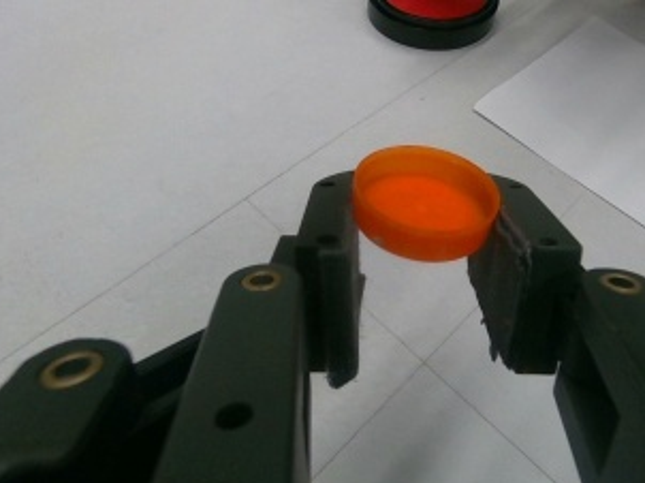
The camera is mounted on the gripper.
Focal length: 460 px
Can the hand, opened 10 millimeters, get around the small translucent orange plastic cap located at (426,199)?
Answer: No
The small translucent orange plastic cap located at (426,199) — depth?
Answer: That's 0.107 meters.
